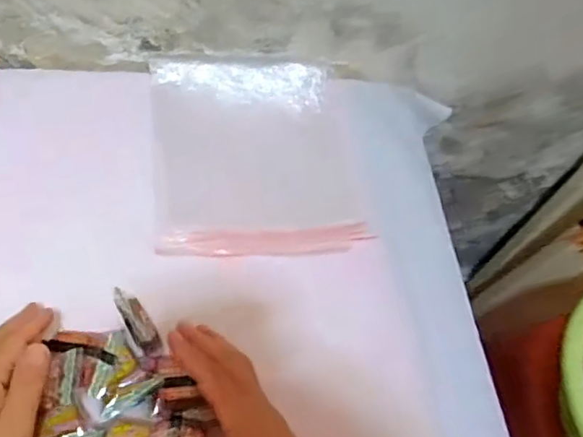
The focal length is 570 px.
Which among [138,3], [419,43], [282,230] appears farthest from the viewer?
[419,43]

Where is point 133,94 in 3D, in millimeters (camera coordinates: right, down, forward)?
(-162, -125, 569)

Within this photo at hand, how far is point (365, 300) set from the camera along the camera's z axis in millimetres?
499

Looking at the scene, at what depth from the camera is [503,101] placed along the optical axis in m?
0.705

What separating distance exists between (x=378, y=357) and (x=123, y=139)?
1.009ft

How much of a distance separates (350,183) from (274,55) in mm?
165

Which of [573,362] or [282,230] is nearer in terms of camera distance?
[282,230]

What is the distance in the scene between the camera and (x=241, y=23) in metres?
0.594

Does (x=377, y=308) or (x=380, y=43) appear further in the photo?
(x=380, y=43)

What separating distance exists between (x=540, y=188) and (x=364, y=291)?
45.8 cm

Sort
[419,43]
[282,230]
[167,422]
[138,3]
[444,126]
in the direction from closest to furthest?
1. [167,422]
2. [282,230]
3. [138,3]
4. [419,43]
5. [444,126]

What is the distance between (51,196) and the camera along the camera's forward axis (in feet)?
1.701

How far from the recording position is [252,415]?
0.374 metres

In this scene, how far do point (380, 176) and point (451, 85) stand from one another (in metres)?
0.211

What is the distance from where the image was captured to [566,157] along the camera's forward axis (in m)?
0.822

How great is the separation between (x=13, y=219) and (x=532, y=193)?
0.685 metres

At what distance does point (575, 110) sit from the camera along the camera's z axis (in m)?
0.760

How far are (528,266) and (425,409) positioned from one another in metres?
0.478

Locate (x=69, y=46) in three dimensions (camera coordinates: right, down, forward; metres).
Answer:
(-0.232, -0.180, 0.575)

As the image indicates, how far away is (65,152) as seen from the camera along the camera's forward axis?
537mm

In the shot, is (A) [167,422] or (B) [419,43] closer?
(A) [167,422]

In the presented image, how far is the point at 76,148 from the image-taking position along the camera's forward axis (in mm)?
541

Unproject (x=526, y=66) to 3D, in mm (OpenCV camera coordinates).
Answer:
(247, -165, 735)
